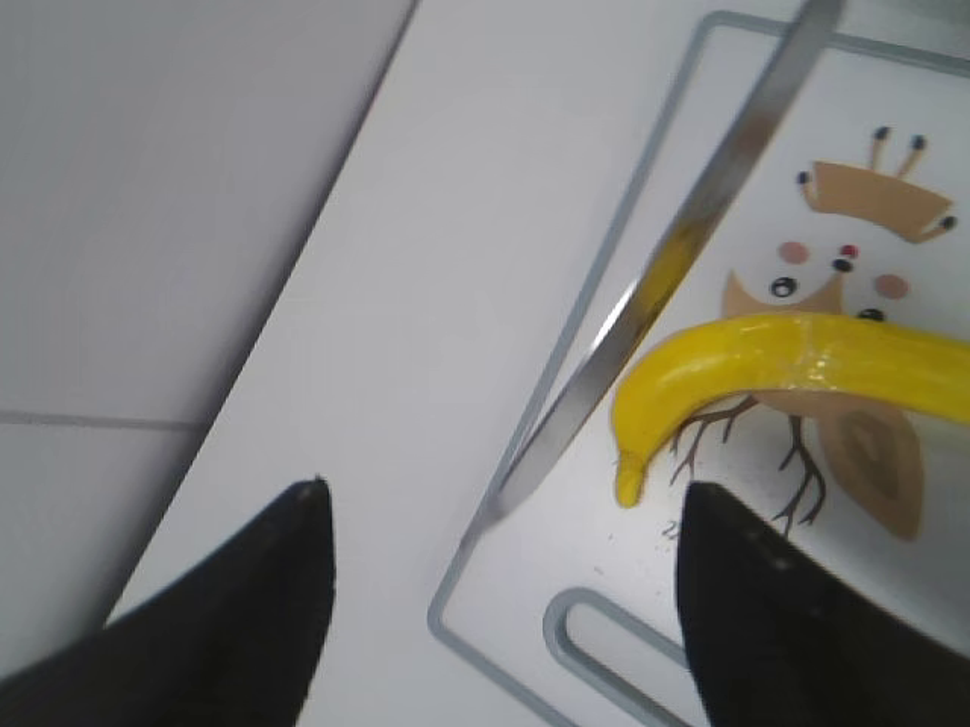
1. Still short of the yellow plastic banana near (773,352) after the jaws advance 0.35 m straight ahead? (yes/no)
no
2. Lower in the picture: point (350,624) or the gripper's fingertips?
In the picture, point (350,624) appears lower than the gripper's fingertips.
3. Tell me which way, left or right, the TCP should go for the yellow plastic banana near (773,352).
Pretty sure it's right.
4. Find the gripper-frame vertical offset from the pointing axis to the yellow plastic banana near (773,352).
Shift 0.042 m down.
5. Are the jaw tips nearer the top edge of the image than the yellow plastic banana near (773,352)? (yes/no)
No.
